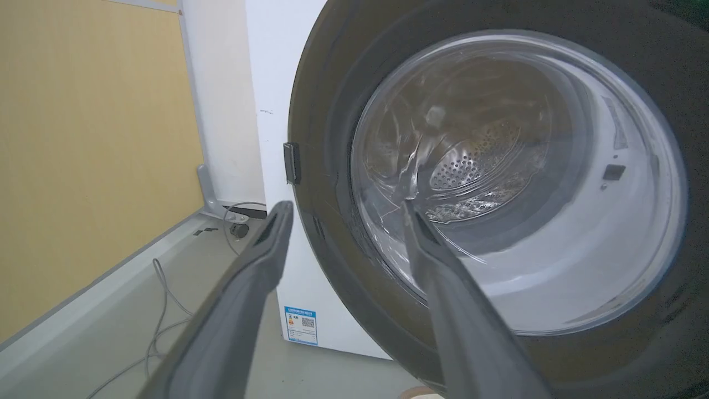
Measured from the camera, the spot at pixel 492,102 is 35.2 cm away.
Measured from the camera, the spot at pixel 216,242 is 99.8 cm away.
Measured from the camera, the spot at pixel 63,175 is 60.4 cm away.
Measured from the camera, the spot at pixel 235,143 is 102.0 cm away.
